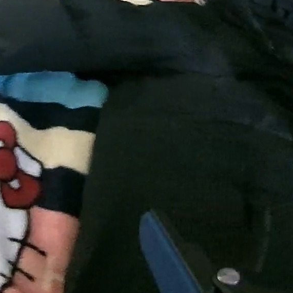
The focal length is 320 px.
Range to the dark padded jacket at (175, 101)? Answer: 32.5cm
quick q: the spot at (94, 229) farther from cam than the spot at (163, 67)? Answer: nope
Guess how far the spot at (125, 166) is from the lens. Answer: 23.9cm
Depth reading at the spot at (6, 280)? Answer: 17.4cm
